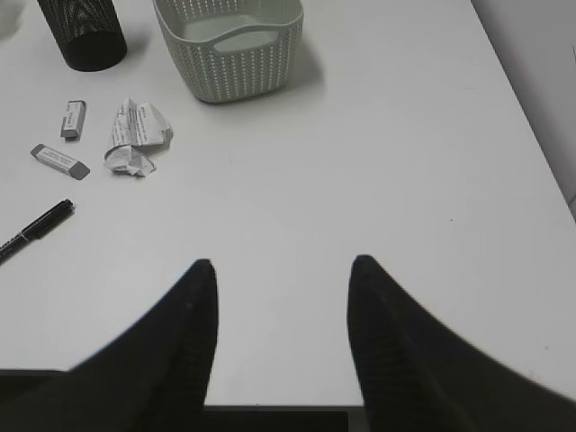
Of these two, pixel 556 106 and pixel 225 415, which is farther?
pixel 556 106

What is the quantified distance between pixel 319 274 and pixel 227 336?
90 mm

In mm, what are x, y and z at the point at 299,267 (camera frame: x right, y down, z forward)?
(8, 58, 377)

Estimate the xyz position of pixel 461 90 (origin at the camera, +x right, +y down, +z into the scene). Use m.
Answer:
(0.198, -0.126, 0.514)

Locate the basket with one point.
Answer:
[229,40]

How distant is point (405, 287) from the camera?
366 millimetres

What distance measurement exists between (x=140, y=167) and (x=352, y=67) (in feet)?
0.916

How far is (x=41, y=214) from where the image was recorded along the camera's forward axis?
41.5cm

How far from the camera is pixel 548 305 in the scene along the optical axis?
0.356 m

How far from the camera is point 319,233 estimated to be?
15.67 inches

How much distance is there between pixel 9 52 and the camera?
1.855ft

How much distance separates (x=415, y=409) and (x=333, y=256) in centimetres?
31.3

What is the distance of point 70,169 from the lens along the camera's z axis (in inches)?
17.20

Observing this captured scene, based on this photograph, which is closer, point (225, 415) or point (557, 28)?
point (225, 415)

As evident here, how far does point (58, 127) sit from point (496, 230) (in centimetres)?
45.8

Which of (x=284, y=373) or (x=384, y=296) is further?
(x=284, y=373)

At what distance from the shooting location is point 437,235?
1.301 ft

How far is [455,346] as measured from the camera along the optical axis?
0.078 m
